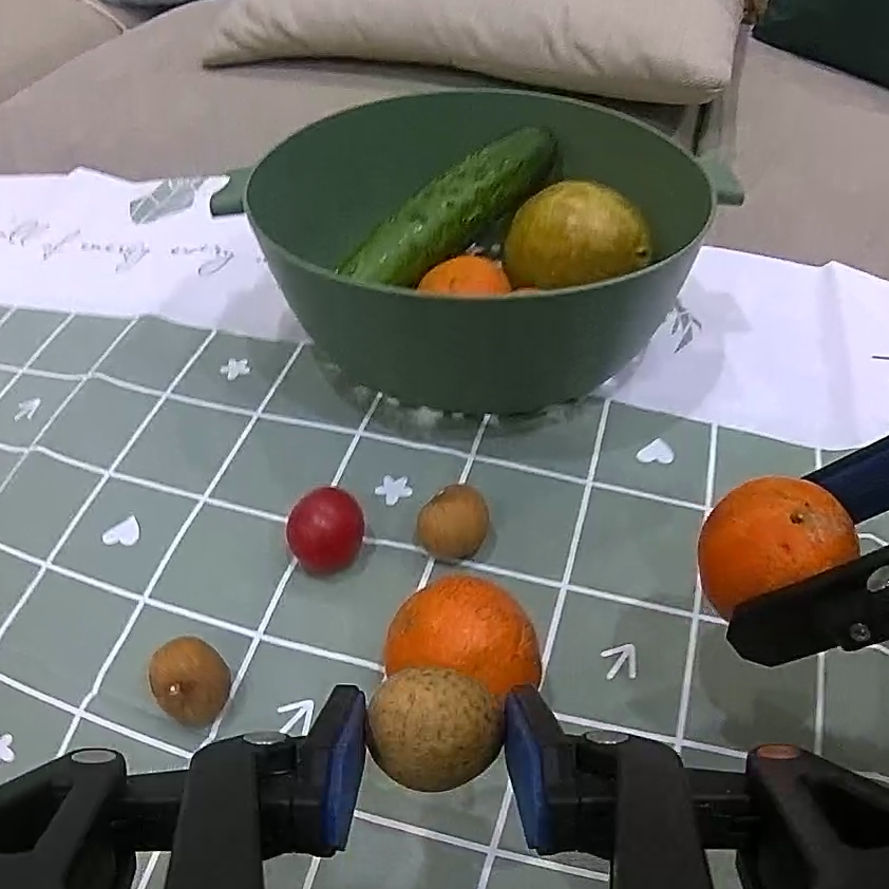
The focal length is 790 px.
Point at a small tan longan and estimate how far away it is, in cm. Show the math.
Position in the image: (190, 681)
Edges: (157, 648), (220, 711)
Apparent size = √((220 - 157)² + (711 - 648)²) = 89 px
Actual size ≈ 2.7 cm
Distance = focal length · actual size / apparent size = 790 · 2.7 / 89 = 24.0 cm
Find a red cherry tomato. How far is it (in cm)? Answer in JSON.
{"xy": [326, 529], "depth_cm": 26.4}
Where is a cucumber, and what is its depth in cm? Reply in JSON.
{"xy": [456, 205], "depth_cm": 33.9}
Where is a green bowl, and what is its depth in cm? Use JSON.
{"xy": [483, 342], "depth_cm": 25.9}
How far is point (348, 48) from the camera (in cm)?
55.2
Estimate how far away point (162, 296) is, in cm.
38.8
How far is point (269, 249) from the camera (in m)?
0.264
